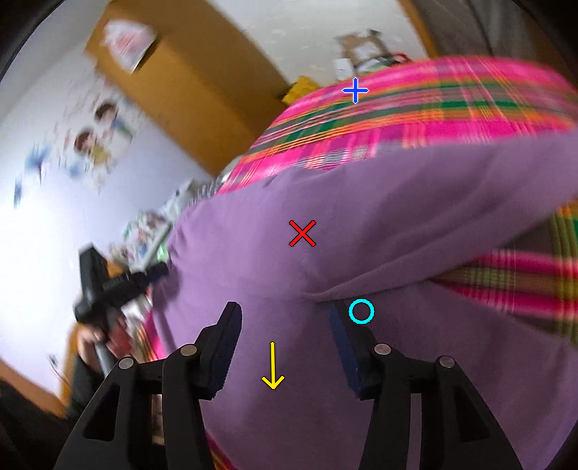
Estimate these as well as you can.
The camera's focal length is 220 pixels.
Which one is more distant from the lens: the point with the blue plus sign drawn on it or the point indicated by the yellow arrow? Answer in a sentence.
Depth comparison of the point with the blue plus sign drawn on it and the point indicated by the yellow arrow: the farther is the point with the blue plus sign drawn on it.
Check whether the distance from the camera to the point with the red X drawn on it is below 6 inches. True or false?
false
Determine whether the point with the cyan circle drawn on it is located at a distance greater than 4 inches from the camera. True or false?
true
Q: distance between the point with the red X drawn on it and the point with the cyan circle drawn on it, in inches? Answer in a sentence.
Measured point to point, the point with the red X drawn on it and the point with the cyan circle drawn on it are 3.2 inches apart.
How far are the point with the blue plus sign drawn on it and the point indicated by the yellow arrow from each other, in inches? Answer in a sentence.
In the real scene, the point with the blue plus sign drawn on it and the point indicated by the yellow arrow are separated by 19.8 inches, point to point.
